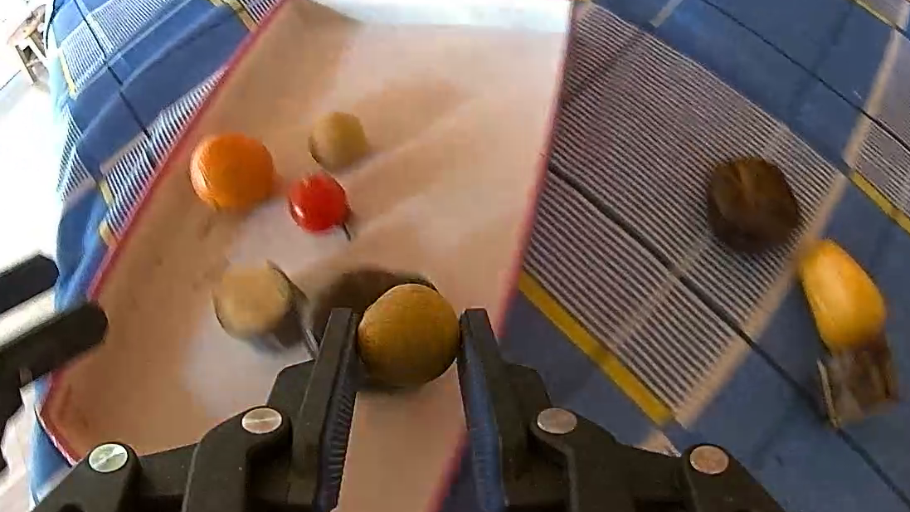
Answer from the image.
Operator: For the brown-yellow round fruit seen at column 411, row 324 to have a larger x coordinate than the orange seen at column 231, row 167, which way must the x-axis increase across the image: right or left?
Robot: right
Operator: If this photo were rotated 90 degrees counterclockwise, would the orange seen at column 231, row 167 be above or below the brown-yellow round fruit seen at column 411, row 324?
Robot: below
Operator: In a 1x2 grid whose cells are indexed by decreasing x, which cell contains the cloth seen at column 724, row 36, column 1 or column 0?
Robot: column 0
